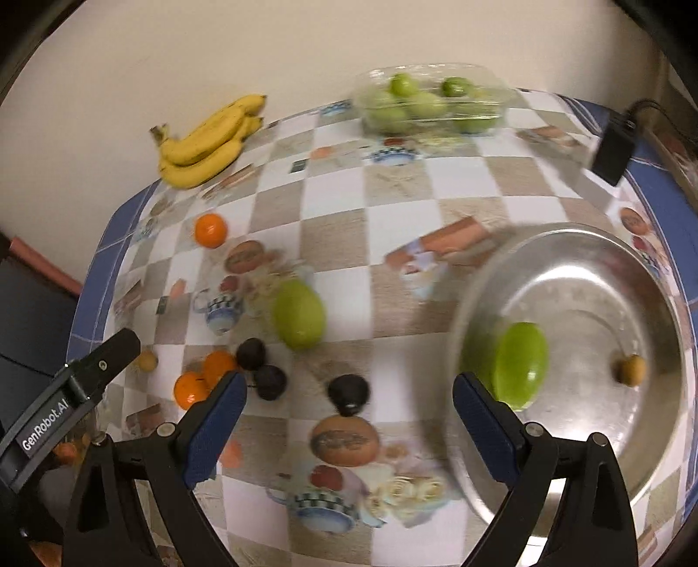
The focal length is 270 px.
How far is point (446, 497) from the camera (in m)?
0.137
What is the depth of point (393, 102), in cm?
23.6
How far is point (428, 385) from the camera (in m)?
0.173
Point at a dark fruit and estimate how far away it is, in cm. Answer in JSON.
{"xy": [251, 355], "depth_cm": 19.6}
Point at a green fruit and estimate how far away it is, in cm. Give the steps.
Location: (299, 309)
Edge pixels: (273, 321), (323, 307)
Size in the image = sqrt((323 - 273)**2 + (321 - 307)**2) = 52 px
Actual size ~ 3.8 cm
Depth = focal length * actual size / size in the image = 270 * 3.8 / 52 = 19.7 cm
